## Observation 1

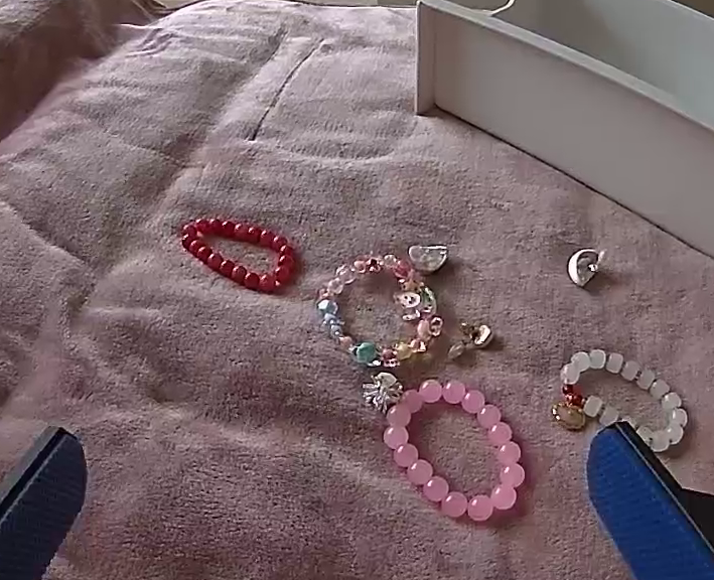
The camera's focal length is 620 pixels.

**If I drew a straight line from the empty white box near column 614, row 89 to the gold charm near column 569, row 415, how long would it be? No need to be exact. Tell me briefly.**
That's roughly 0.20 meters.

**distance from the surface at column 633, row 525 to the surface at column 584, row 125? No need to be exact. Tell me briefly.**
~0.35 meters

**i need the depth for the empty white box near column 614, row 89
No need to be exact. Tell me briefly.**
0.35 meters from the camera.

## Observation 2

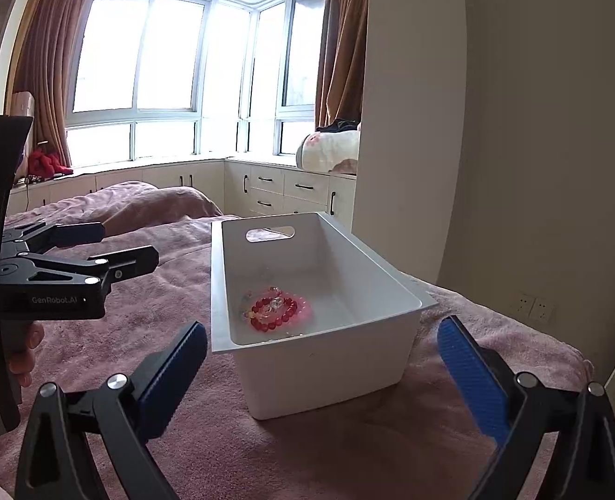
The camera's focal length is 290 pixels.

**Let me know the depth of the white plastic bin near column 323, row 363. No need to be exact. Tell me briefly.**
0.21 meters from the camera.

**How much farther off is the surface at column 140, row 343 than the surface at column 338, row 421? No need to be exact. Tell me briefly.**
Just about 0.08 meters.

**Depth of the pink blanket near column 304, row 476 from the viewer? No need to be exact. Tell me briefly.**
Approximately 0.16 meters.

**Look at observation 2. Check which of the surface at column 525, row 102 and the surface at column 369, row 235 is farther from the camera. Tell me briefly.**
Farther: the surface at column 369, row 235

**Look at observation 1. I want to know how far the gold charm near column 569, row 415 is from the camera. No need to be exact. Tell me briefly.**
I'd estimate 0.30 meters.

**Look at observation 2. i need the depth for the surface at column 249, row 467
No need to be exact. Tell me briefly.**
It's 0.17 meters away.

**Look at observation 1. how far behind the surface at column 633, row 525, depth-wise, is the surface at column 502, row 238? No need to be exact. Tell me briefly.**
Depth difference is 0.29 meters.

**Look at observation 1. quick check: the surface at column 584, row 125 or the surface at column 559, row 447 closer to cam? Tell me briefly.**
Going with the surface at column 559, row 447.

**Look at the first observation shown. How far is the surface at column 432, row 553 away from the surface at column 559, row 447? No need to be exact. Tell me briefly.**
About 0.08 meters, straight-line.

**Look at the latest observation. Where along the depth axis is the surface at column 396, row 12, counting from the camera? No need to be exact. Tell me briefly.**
Roughly 0.72 meters from the viewpoint.

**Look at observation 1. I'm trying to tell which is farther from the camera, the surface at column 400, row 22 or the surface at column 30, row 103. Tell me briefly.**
The surface at column 400, row 22, it's more distant.

